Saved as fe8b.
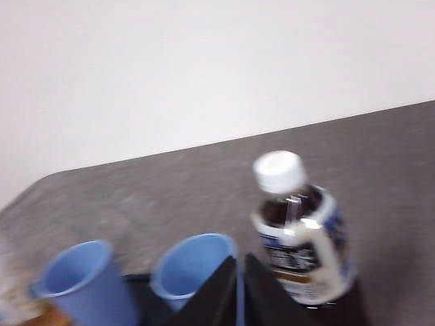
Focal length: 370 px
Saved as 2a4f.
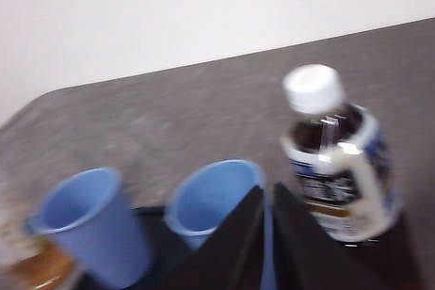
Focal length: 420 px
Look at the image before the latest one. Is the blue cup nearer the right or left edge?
Left

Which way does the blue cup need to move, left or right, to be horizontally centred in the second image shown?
Right

